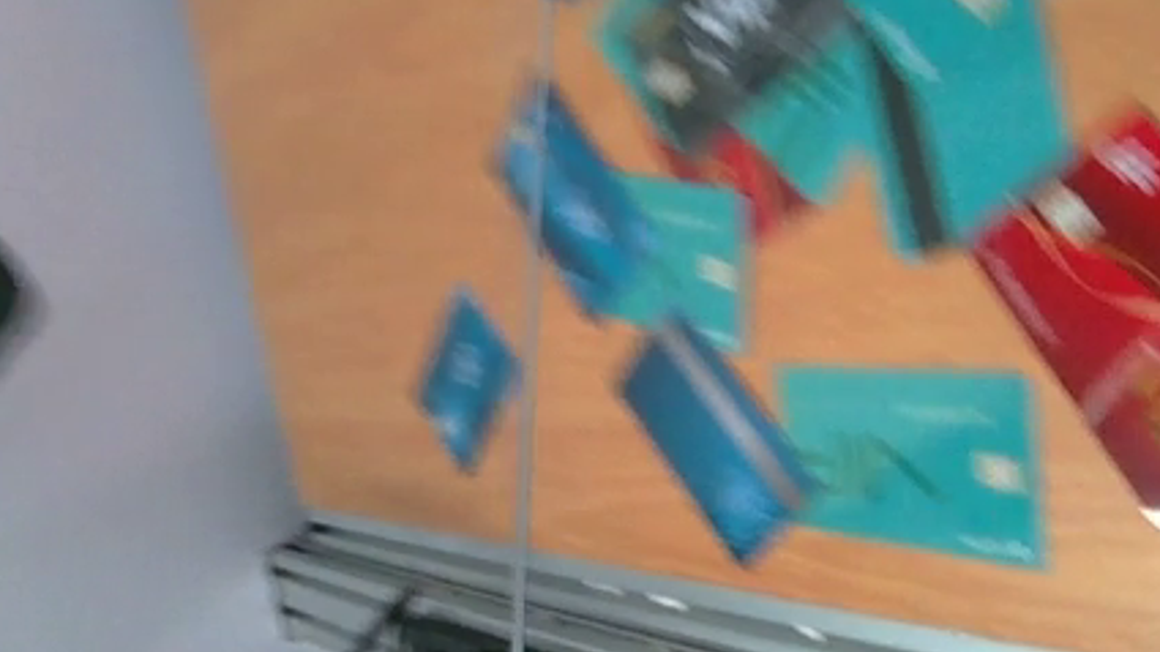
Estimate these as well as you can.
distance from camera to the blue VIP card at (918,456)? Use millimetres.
306 millimetres

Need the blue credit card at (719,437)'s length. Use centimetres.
8 centimetres

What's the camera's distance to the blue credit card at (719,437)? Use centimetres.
37 centimetres

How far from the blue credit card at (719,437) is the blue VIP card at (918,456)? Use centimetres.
8 centimetres

